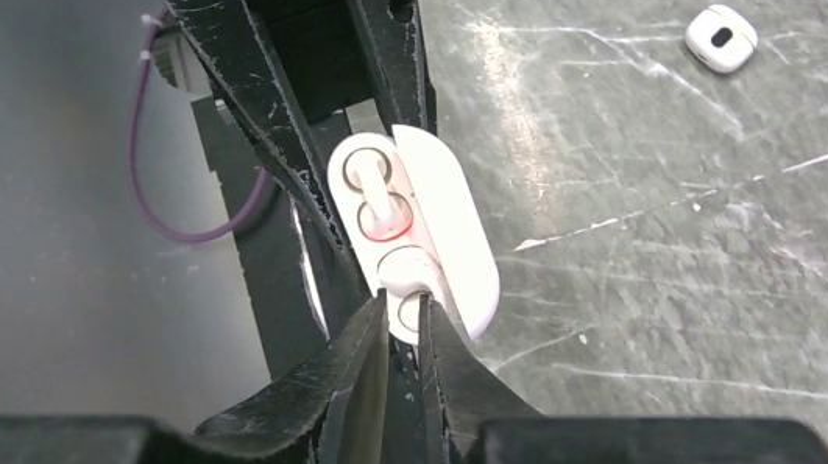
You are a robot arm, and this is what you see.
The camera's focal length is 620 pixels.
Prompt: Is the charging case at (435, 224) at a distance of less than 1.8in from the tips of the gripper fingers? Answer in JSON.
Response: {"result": true}

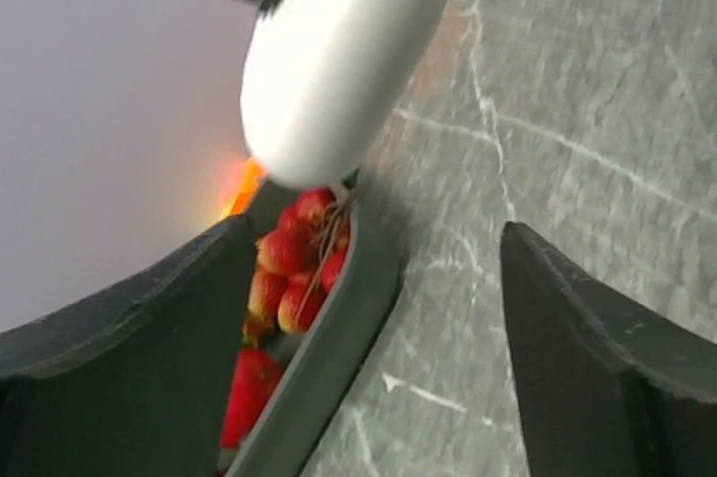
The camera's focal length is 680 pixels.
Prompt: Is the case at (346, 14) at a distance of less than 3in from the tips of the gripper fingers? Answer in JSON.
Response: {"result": true}

